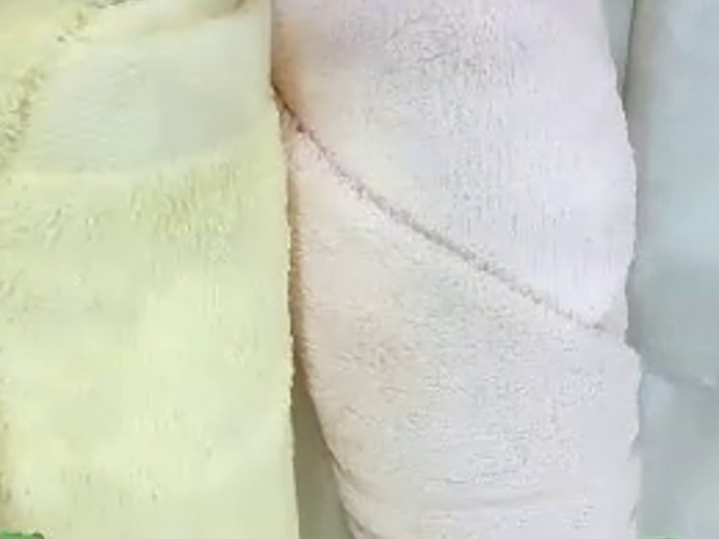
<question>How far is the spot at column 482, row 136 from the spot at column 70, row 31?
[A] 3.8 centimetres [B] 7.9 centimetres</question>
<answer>B</answer>
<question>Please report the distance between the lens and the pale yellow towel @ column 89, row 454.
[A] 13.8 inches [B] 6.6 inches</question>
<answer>B</answer>
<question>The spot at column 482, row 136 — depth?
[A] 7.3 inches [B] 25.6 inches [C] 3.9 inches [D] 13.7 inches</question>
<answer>A</answer>
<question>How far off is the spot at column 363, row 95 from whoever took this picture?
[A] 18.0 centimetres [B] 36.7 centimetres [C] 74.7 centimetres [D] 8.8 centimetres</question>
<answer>A</answer>
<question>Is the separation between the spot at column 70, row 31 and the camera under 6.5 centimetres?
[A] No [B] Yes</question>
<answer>A</answer>
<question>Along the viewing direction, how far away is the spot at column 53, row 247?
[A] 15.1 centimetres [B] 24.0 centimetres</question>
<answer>A</answer>
